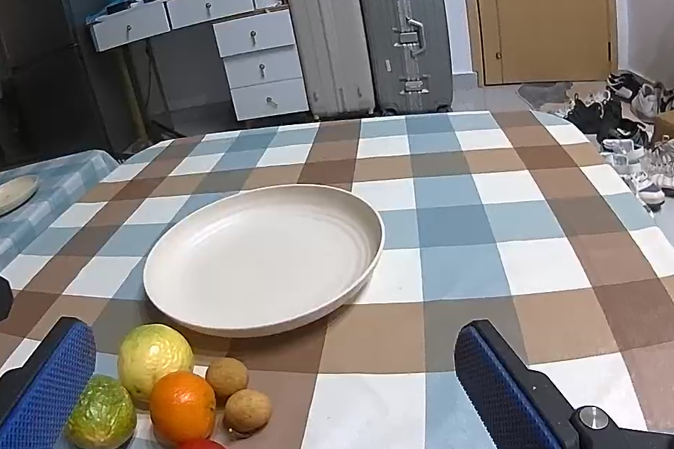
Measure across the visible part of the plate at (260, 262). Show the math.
True span ~ 19.7 cm
Edges: (144, 285), (383, 237)
Apparent span = sqrt((383 - 144)**2 + (285 - 237)**2) = 244 px
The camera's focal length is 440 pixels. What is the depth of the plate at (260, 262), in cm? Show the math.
Depth = focal length * true span / apparent span = 440 * 19.7 / 244 = 35.5 cm
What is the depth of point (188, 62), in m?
2.518
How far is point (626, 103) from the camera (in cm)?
166.2
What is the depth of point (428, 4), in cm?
168.2
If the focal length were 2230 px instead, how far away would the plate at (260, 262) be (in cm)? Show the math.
Depth = focal length * true span / apparent span = 2230 * 19.7 / 244 = 180.0 cm
